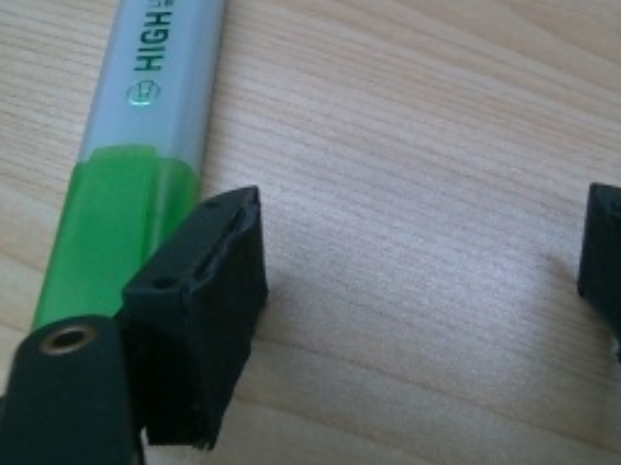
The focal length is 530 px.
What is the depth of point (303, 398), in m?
0.097
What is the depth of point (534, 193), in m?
0.118
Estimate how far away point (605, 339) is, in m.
0.102
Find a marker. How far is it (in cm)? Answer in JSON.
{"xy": [135, 188], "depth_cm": 10.1}
